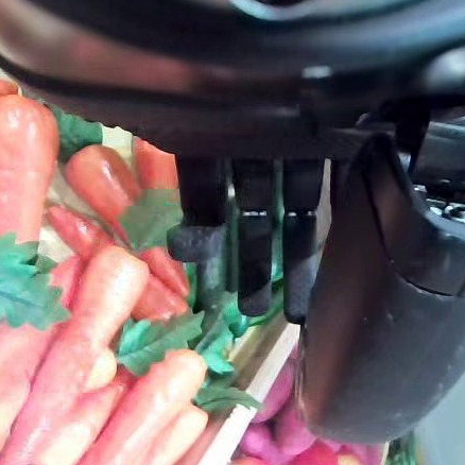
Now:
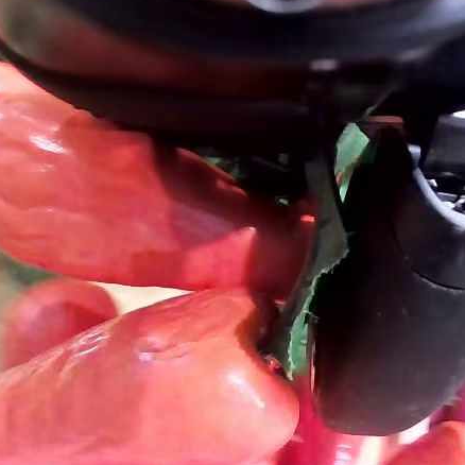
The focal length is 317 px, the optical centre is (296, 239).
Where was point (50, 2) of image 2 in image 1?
on the gripper
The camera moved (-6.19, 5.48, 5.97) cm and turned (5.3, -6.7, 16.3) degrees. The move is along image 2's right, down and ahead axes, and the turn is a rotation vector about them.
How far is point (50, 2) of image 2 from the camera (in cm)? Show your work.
Same point in image 1: it moves with the camera, so can't triangulate
Depth by eye ≈ 3.9 cm
